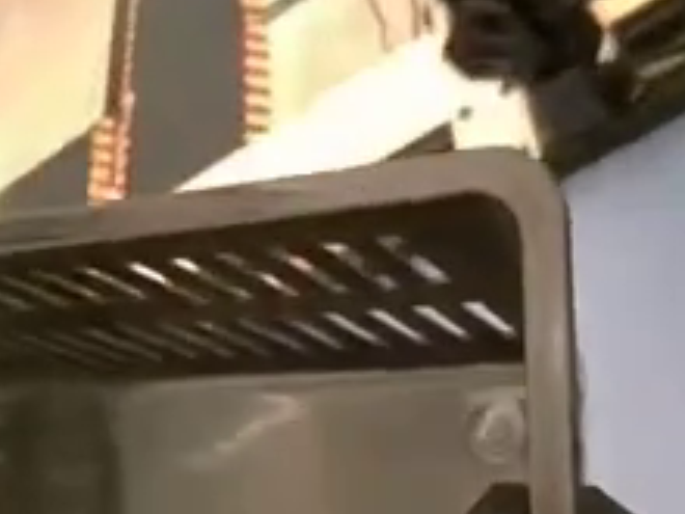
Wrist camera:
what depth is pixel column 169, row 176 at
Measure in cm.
243.3 centimetres

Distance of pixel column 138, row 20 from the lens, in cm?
293.0 centimetres

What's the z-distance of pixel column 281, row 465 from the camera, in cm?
16.4 centimetres

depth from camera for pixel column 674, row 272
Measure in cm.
48.3 centimetres

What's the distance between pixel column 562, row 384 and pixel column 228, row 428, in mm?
89 millimetres

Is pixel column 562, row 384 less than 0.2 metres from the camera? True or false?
true

